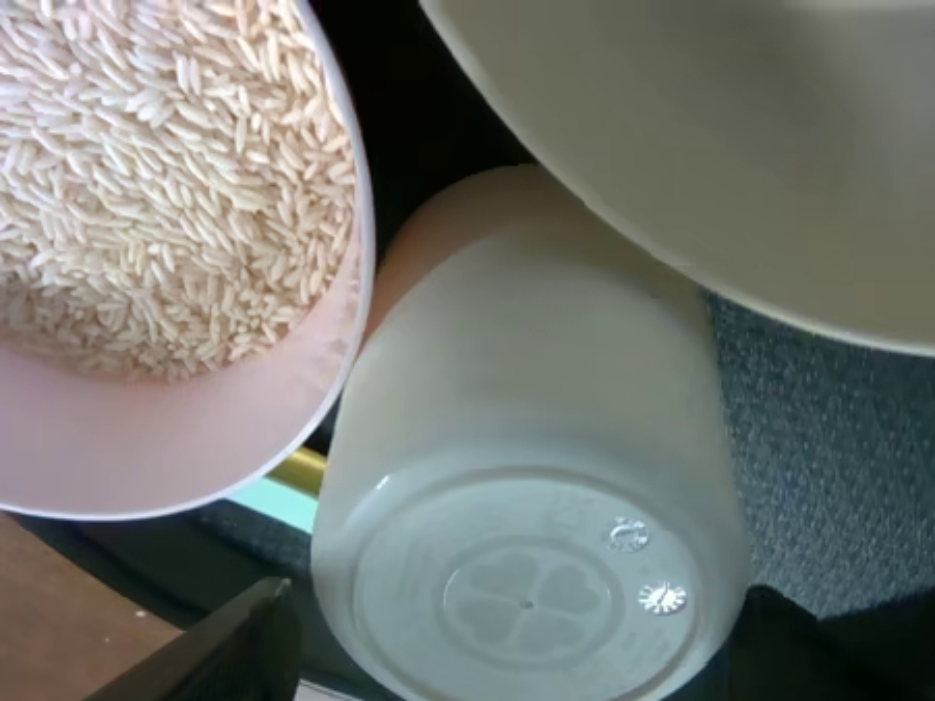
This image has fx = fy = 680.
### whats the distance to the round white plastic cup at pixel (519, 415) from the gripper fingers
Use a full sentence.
The gap between the jaw tips and the round white plastic cup at pixel (519, 415) is about 33mm.

